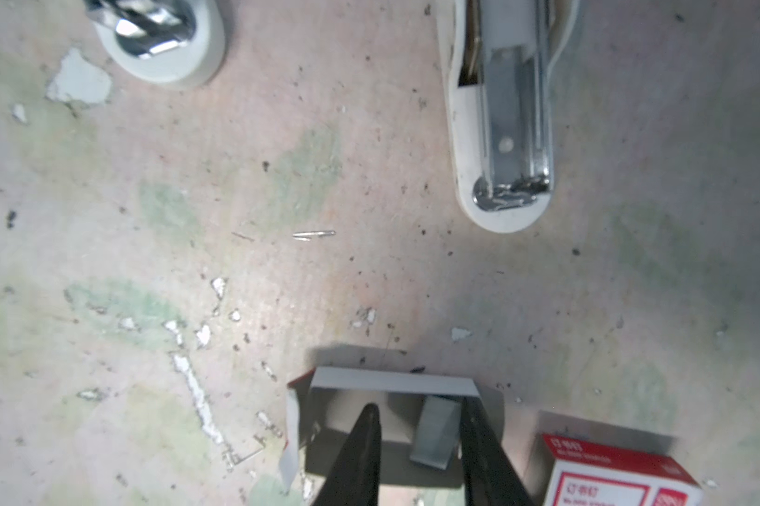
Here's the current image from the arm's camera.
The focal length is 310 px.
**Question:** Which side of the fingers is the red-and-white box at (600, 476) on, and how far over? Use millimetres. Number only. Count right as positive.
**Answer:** 59

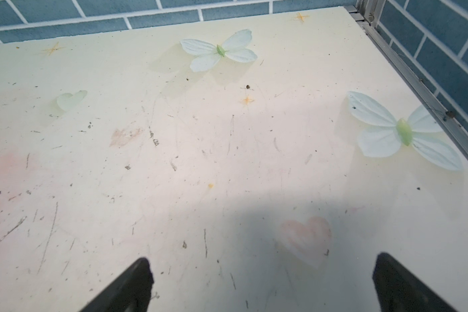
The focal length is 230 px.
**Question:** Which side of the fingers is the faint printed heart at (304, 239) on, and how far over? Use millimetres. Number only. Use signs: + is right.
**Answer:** 34

